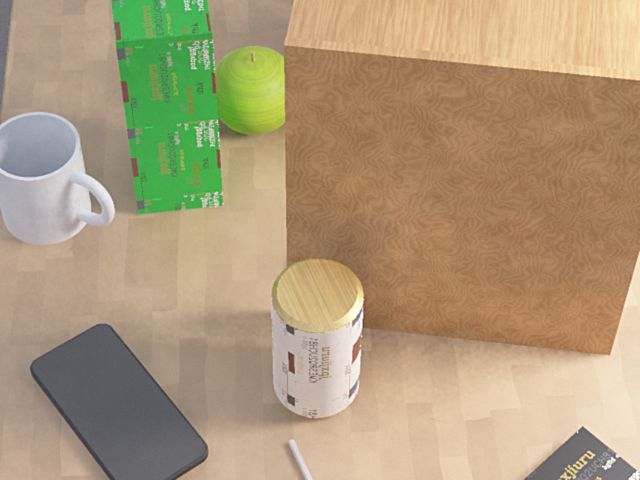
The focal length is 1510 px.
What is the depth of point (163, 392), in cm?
116.0
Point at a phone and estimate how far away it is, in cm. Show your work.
Position in the image: (118, 408)
Opposite edges: (80, 440), (156, 382)
Size in pixels = √((156 − 80)² + (440 − 382)²) = 96 px
Physical size ≈ 7.4 cm
Depth = focal length × physical size ÷ size in pixels = 1510 × 7.4 ÷ 96 = 116.4 cm
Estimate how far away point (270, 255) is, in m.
1.254
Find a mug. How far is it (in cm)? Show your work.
Position in the image: (54, 194)
Opposite edges: (21, 114), (68, 238)
Size in pixels = √((68 − 21)² + (238 − 114)²) = 133 px
Physical size ≈ 11.0 cm
Depth = focal length × physical size ÷ size in pixels = 1510 × 11.0 ÷ 133 = 124.9 cm
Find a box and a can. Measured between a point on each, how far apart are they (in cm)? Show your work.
Box: pixel (169, 102), depth ≈ 117.9 cm
Can: pixel (316, 337), depth ≈ 106.7 cm
Offset in the image plane ≈ 21.0 cm
Depth offset = 117.9 − 106.7 = 11.2 cm
Distance = √(offset in the image plane² + depth offset²) = √(21.0² + 11.2²) = 23.8 cm
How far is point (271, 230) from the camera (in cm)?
127.1
